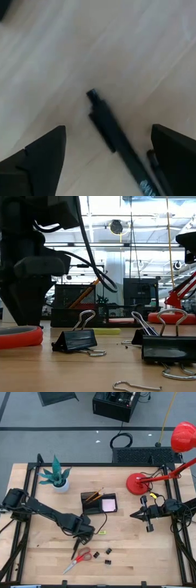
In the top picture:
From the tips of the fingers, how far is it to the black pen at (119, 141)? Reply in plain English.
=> Straight-line range from the fingertips to the black pen at (119, 141): 1.0 cm.
